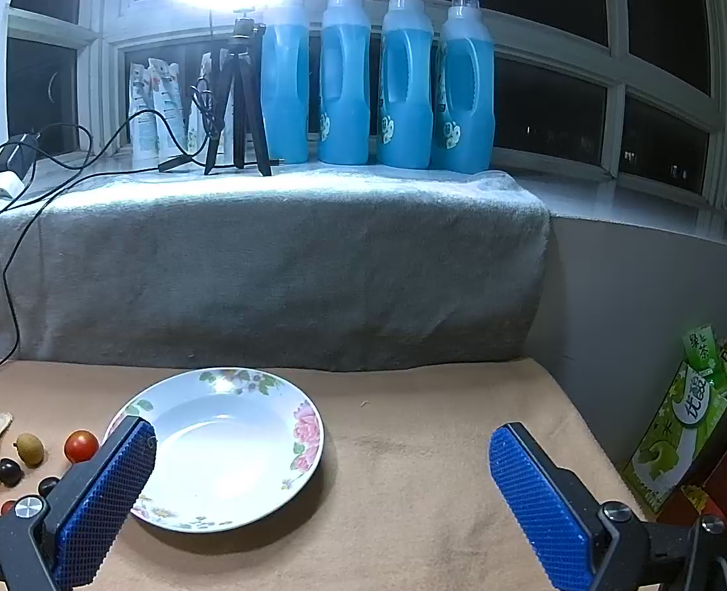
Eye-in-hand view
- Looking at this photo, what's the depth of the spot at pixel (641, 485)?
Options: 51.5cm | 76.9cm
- 51.5cm
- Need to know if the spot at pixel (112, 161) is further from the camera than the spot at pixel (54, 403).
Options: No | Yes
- Yes
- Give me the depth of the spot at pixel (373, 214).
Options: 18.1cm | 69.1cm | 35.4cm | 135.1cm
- 35.4cm
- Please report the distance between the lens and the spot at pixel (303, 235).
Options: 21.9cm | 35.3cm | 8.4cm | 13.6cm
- 35.3cm
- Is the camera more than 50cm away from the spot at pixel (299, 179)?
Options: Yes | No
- No
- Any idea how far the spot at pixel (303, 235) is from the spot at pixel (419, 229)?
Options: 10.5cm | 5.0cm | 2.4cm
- 10.5cm
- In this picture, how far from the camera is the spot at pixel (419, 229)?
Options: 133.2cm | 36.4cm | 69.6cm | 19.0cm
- 36.4cm
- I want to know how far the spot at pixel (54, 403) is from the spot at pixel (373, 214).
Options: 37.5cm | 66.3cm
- 37.5cm
